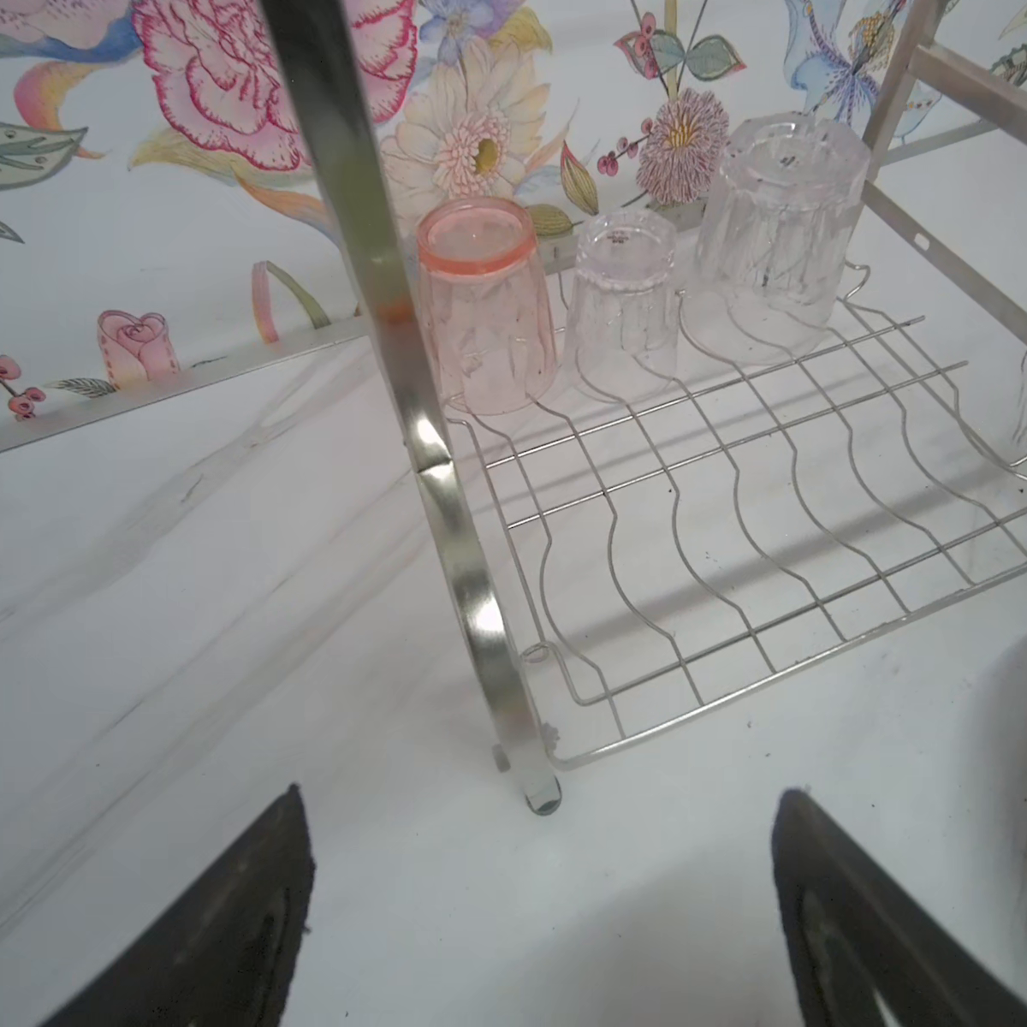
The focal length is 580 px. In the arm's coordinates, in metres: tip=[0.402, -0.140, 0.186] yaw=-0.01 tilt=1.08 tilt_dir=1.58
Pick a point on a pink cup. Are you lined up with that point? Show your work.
Pink cup: at (484, 310)
Where the gripper would land if lowered straight down: (552, 894)
Error right in the image: about -0.025 m
Error up in the image: about 0.206 m
Image right, in the arm's axes = (cos(yaw), sin(yaw)) = (cos(-0.01), sin(-0.01)) = (1.000, -0.010)
Image up, in the arm's axes = (-sin(yaw), cos(yaw)) = (0.010, 1.000)
Move = error right * image right + error up * image up = -0.025 * (1.000, -0.010) + 0.206 * (0.010, 1.000) = (-0.023, 0.206) m
New position = tip + move = (0.402, -0.140) + (-0.023, 0.206) = (0.379, 0.066) m
Length of the move = sqrt((-0.023)^2 + 0.206^2) = 0.207 m
Lined up (within 0.02 m)? 0.207 >= 0.02, so no
